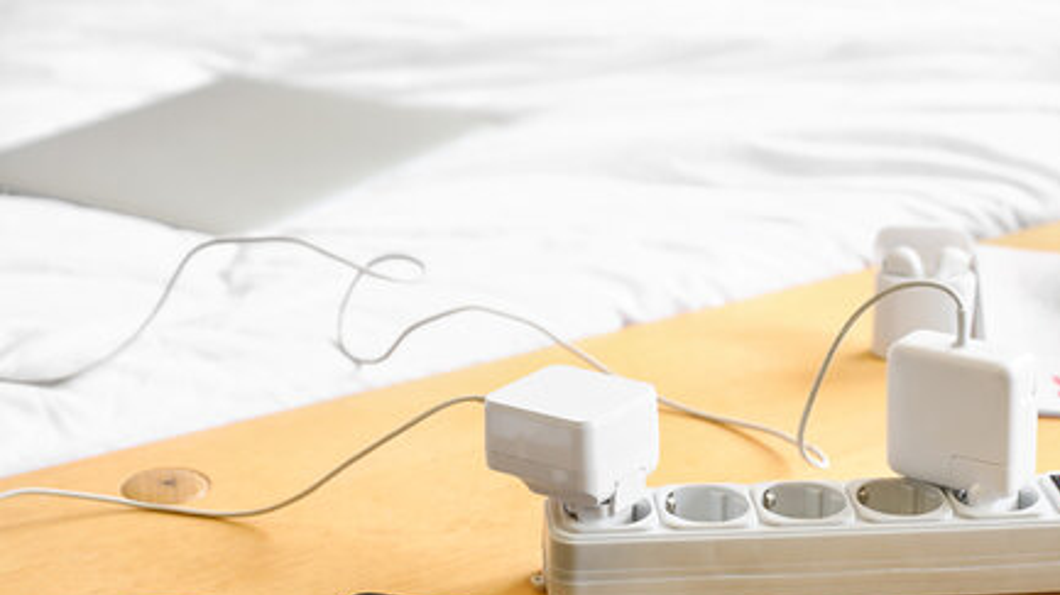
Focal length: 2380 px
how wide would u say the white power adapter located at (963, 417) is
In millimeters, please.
Around 70 millimeters, I'd say.
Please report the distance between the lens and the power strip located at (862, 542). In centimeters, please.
Looks like 100.0 centimeters.
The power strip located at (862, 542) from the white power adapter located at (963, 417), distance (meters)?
Estimated: 0.067 meters.
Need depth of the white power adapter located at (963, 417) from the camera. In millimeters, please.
998 millimeters from the camera.
